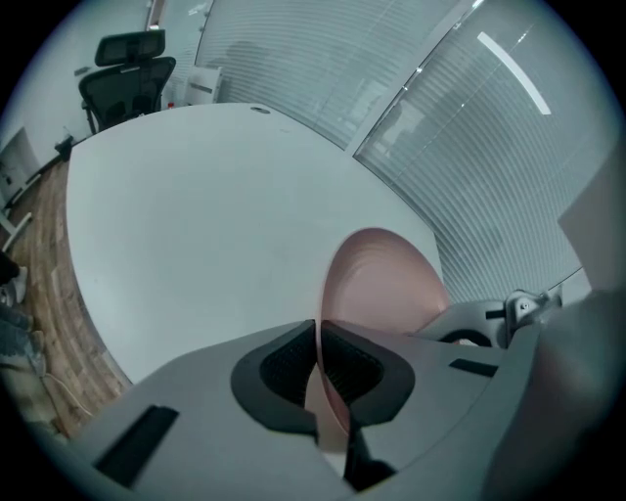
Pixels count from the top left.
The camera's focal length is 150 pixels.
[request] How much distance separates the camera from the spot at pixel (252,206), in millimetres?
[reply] About 160 mm.
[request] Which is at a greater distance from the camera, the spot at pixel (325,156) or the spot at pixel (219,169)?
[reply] The spot at pixel (325,156) sits farther back.
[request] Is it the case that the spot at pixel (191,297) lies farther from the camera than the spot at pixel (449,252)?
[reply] No.
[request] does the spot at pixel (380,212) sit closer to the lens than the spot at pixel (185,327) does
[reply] No.
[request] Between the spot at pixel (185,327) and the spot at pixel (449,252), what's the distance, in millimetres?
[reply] It comes to 712 mm.
